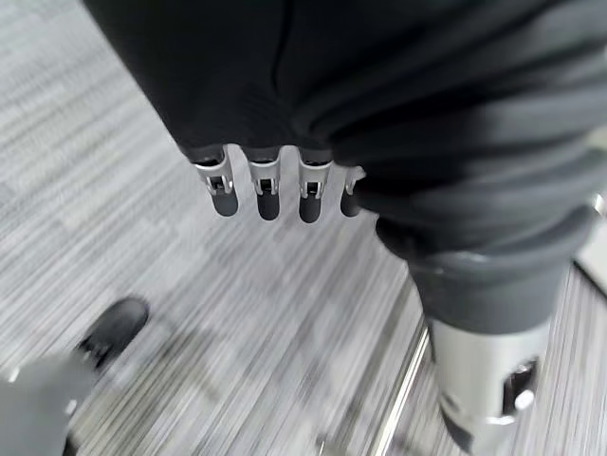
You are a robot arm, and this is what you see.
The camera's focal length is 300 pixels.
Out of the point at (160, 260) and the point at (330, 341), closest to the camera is the point at (160, 260).
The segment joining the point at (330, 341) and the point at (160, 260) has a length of 402 millimeters.
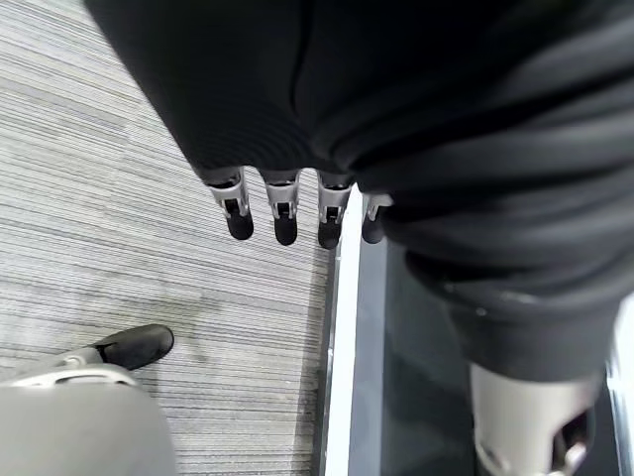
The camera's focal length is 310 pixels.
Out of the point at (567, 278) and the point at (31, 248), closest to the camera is the point at (567, 278).
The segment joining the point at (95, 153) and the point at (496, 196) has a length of 706 millimeters.
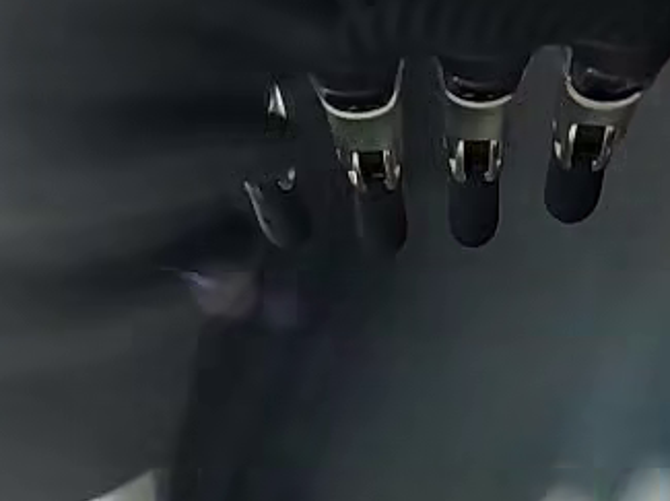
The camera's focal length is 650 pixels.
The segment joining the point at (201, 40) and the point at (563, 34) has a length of 37 millimeters.
